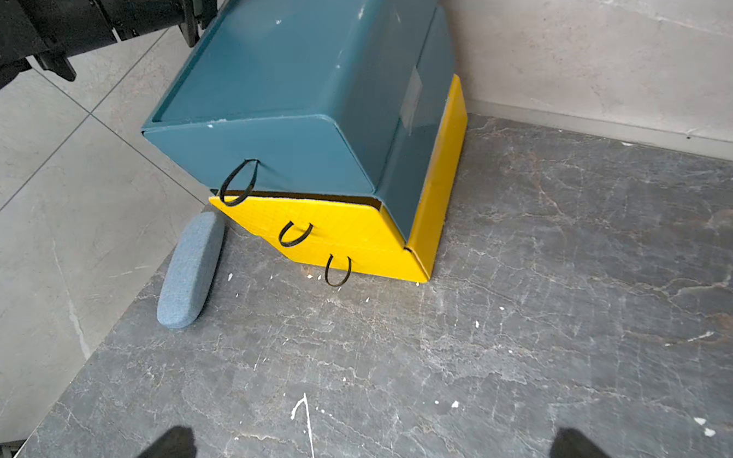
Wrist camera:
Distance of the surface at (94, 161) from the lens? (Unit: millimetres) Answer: It's about 538 mm away.
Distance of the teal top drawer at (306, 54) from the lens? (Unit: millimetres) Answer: It's about 250 mm away.
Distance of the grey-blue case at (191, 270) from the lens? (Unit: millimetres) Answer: It's about 488 mm away.
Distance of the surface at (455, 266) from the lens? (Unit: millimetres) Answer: It's about 374 mm away.
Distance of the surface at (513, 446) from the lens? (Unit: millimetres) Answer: It's about 282 mm away.
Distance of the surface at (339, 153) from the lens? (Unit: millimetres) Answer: It's about 241 mm away.
